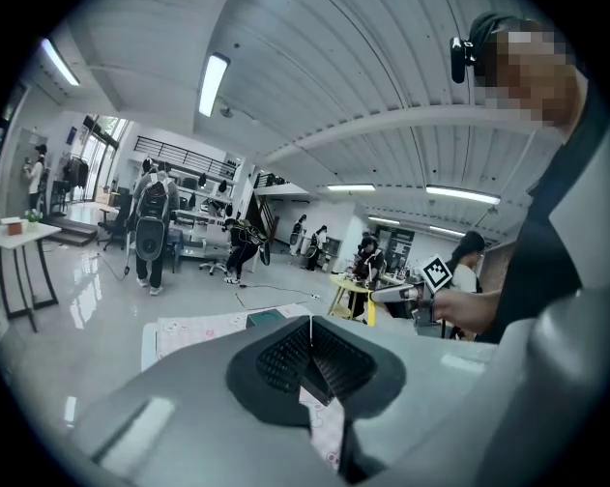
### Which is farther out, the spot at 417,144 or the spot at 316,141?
the spot at 316,141

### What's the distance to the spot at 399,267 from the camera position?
around 390 cm

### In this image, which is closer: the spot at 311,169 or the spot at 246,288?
the spot at 246,288

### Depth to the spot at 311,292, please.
around 307 cm

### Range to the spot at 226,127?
around 231 cm

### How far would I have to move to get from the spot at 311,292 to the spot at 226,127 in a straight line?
around 390 cm

